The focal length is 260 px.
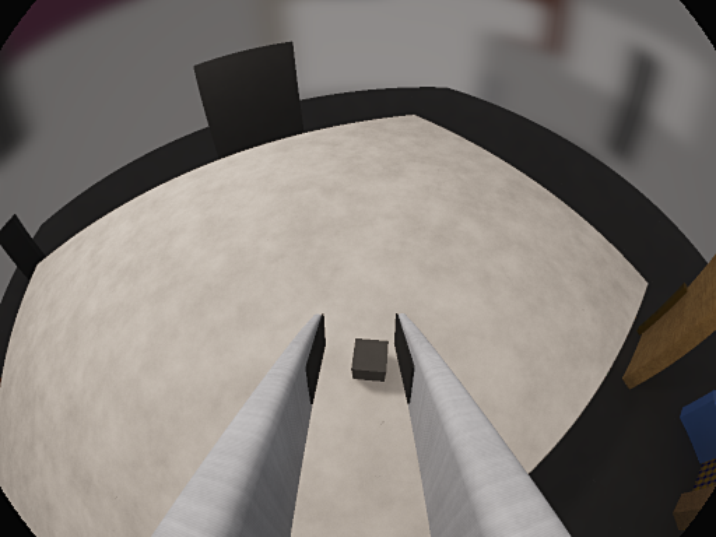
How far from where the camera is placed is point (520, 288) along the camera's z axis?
12.15 inches

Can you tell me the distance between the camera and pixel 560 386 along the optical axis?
21.5 centimetres

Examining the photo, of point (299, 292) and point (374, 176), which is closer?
point (299, 292)

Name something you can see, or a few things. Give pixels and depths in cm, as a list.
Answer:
- block (369,360): 22.7 cm

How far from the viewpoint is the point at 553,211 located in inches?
16.77

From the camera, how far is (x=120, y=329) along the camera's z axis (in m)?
0.28

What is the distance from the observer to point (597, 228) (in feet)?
4.68

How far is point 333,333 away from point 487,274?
0.716 ft

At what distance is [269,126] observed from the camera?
129.1 centimetres

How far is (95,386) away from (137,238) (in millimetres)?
325

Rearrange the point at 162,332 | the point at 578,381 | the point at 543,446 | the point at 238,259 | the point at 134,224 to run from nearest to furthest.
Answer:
the point at 543,446, the point at 578,381, the point at 162,332, the point at 238,259, the point at 134,224

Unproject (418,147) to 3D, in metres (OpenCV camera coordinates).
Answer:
(0.153, -0.305, 0.597)

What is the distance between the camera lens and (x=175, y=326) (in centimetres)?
28.4

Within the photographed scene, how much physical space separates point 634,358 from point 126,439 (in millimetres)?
1808

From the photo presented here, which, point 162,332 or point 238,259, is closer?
point 162,332

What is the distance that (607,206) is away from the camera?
1655mm

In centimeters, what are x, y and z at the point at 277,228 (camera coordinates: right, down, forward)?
(-12.9, -6.4, 40.1)

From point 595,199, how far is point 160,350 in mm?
3029
